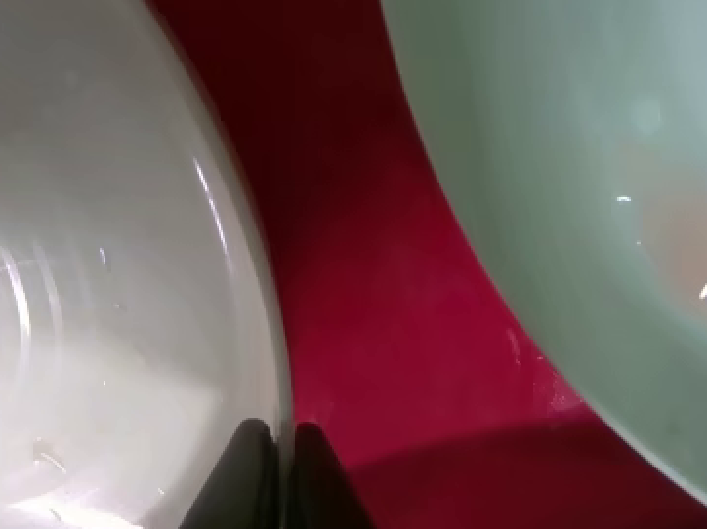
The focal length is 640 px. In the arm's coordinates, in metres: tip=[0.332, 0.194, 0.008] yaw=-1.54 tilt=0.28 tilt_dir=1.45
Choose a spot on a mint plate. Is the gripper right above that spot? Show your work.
Mint plate: pixel (674, 164)
Spot straight below the gripper: (301, 391)
Error right in the image ~ 0.046 m
Error up in the image ~ 0.046 m
Image right, in the arm's axes = (cos(yaw), sin(yaw)) = (cos(-1.54), sin(-1.54)) = (0.031, -1.000)
Image up, in the arm's axes = (-sin(yaw), cos(yaw)) = (1.000, 0.031)
Move = error right * image right + error up * image up = 0.046 * (0.031, -1.000) + 0.046 * (1.000, 0.031) = (0.047, -0.045) m
New position = tip + move = (0.332, 0.194) + (0.047, -0.045) = (0.379, 0.149) m
Length of the move = sqrt(0.047**2 + (-0.045)**2) = 0.065 m
Lined up (within 0.02 m)? 0.065 >= 0.02, so no
